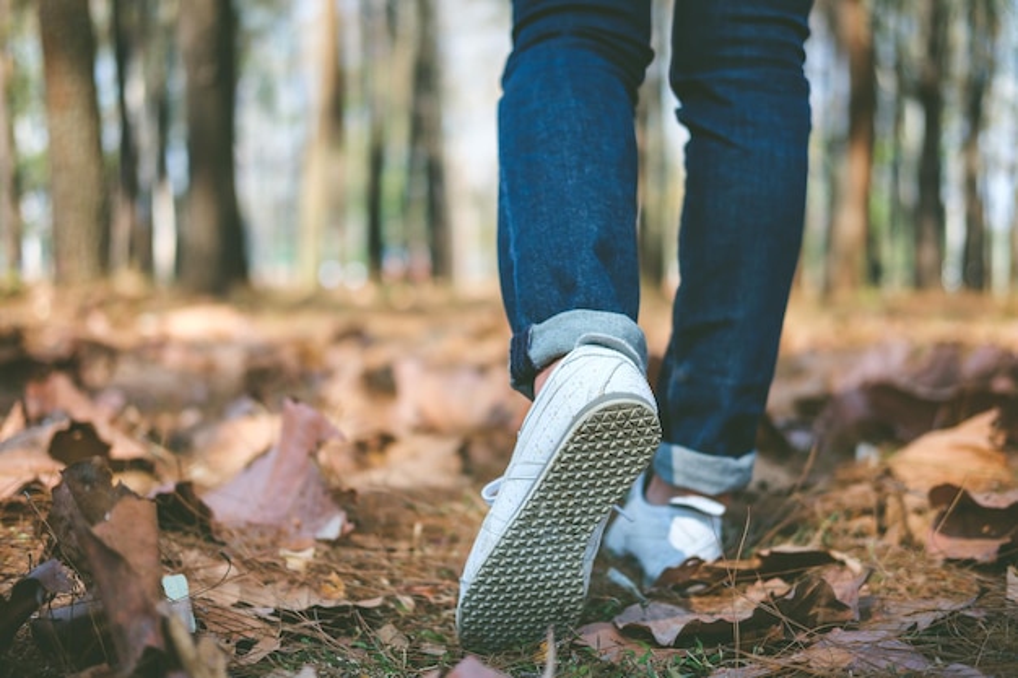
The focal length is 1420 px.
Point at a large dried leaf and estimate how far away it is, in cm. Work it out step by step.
Pixel: (755, 612)
Edges: (622, 628), (856, 595)
Span in pixels = √((856 - 622)² + (628 - 595)²) = 236 px
Actual span ≈ 21.4 cm
Distance = focal length × actual span / span in pixels = 1420 × 21.4 / 236 = 128.8 cm
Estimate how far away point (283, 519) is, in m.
1.558
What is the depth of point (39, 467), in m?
1.492
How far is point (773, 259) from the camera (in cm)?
151.7
